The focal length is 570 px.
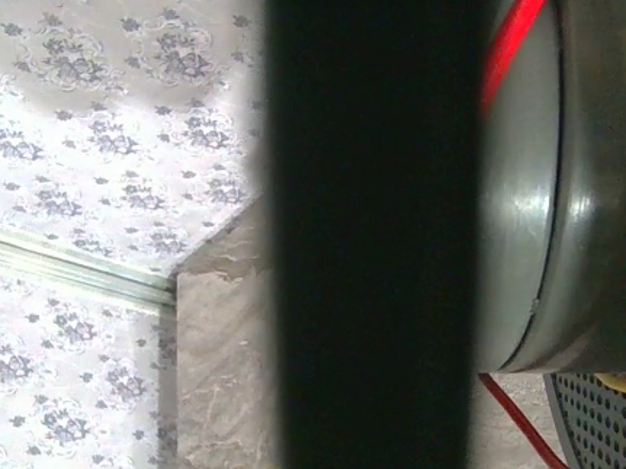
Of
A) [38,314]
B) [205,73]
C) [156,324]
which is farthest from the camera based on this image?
[156,324]

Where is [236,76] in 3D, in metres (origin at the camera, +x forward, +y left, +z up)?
(0.511, 0.067, 0.138)

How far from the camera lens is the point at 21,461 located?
548mm

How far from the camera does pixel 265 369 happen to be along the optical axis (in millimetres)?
532

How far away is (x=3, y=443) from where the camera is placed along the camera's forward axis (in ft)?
1.791

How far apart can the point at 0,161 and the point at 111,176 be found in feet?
0.323

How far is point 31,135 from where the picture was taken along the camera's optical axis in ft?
1.762

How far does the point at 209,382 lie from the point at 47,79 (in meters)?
0.321

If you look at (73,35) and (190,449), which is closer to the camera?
(73,35)

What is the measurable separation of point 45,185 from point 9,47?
161mm

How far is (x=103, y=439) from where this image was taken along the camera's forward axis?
24.19 inches

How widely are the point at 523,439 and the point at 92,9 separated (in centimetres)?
43.1

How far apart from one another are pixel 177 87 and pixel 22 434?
0.370 m

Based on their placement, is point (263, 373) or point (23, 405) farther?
point (23, 405)

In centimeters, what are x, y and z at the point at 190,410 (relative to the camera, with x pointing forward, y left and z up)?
(60.1, 12.9, -18.6)

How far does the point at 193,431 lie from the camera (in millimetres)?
584

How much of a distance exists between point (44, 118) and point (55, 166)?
6.1 centimetres

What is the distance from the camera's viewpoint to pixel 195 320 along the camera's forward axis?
0.653 metres

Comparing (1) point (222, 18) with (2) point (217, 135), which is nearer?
(1) point (222, 18)

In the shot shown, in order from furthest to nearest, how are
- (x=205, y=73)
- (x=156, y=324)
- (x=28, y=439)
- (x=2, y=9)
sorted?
(x=156, y=324) > (x=28, y=439) > (x=205, y=73) > (x=2, y=9)

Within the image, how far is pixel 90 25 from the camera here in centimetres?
45.8

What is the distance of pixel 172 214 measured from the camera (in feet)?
2.133

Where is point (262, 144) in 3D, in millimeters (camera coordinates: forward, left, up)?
(580, 50, 90)
